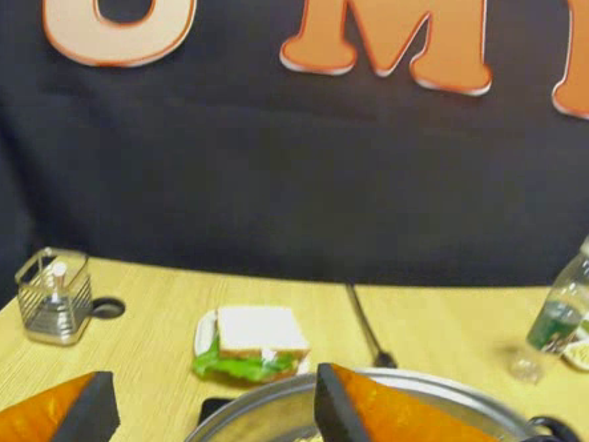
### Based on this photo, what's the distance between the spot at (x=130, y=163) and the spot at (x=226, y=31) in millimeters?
276 mm.

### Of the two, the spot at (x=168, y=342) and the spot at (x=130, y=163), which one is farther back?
The spot at (x=130, y=163).

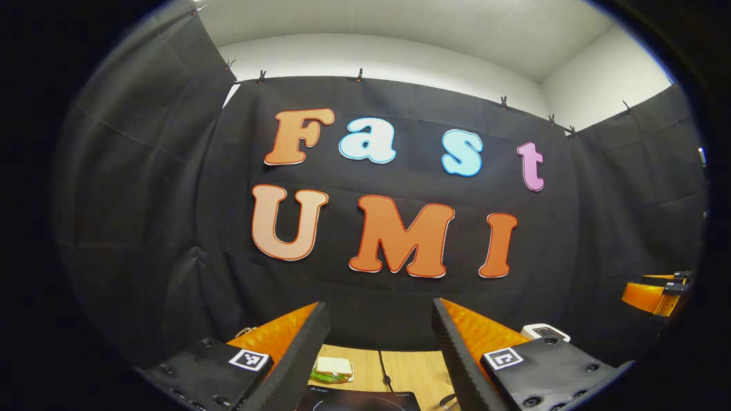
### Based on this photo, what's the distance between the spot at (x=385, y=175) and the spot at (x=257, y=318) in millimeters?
821 mm.

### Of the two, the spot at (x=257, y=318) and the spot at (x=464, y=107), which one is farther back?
The spot at (x=464, y=107).

